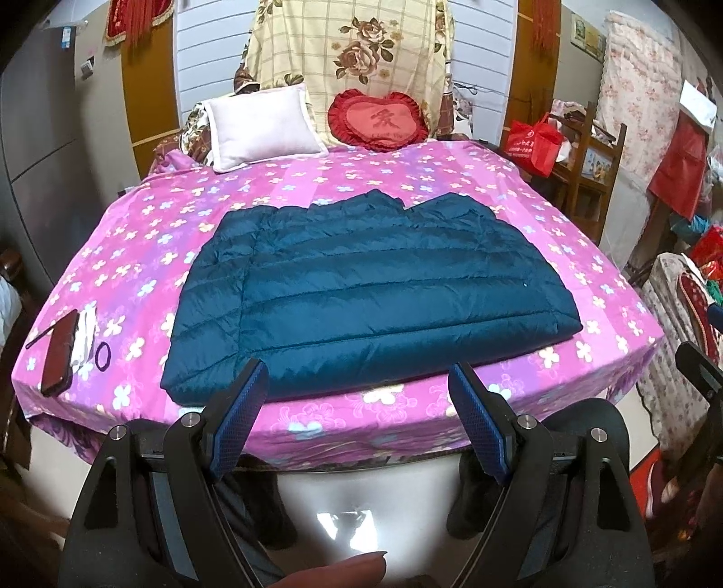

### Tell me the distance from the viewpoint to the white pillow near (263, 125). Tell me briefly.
I'd estimate 83.2 centimetres.

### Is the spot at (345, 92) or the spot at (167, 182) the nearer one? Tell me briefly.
The spot at (167, 182), by the look of it.

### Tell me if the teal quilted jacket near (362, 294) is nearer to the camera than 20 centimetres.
no

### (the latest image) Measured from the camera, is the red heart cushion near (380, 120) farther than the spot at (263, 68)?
yes

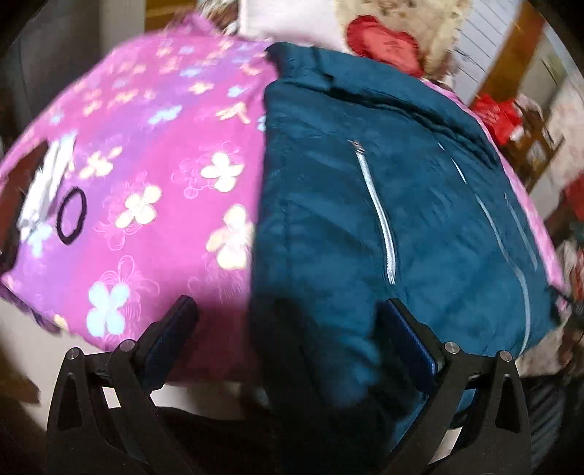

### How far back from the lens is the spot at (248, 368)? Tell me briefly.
Roughly 10.1 centimetres from the viewpoint.

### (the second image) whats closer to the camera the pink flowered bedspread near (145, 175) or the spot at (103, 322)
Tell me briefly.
The spot at (103, 322) sits closer.

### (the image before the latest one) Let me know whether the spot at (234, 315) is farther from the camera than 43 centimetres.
no

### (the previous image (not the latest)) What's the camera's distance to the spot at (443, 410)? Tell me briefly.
Around 27.6 centimetres.

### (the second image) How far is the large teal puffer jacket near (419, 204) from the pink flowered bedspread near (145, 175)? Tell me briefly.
approx 23.4 centimetres

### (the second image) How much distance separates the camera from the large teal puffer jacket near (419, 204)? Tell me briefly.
It's about 17.1 centimetres away.

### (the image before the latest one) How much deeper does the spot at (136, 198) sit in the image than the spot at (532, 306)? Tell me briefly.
Approximately 30.8 centimetres.

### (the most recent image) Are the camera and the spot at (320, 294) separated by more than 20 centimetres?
no

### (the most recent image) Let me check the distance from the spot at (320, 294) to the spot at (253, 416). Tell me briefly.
That's roughly 7.5 centimetres.

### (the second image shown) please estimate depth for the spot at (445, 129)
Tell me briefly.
The camera is 28.8 centimetres from the spot at (445, 129).

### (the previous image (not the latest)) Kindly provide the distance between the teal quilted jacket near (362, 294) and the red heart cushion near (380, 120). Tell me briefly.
Roughly 110.1 centimetres.

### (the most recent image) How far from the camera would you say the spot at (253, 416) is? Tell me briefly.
Approximately 8.7 centimetres.

